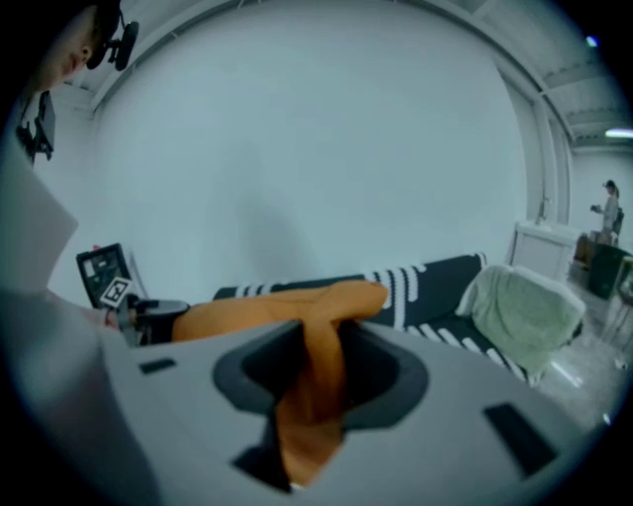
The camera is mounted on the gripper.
<question>From the camera, how far is the spot at pixel (260, 225)? A rough figure will do.</question>
<answer>The camera is 62 centimetres from the spot at pixel (260, 225).</answer>
<question>Please report the distance between the lens and the spot at pixel (307, 163). A rough figure will do.</question>
<answer>About 55 centimetres.</answer>
<question>The spot at pixel (338, 199) is how far from the camera? A rough figure will do.</question>
<answer>About 59 centimetres from the camera.</answer>
<question>I want to know how far the spot at pixel (438, 206) is from the camera. A rough figure will do.</question>
<answer>Depth: 59 centimetres.</answer>
<question>Tell me the distance from the viewpoint to the spot at pixel (316, 239). A rough figure will do.</question>
<answer>I'd estimate 63 centimetres.</answer>
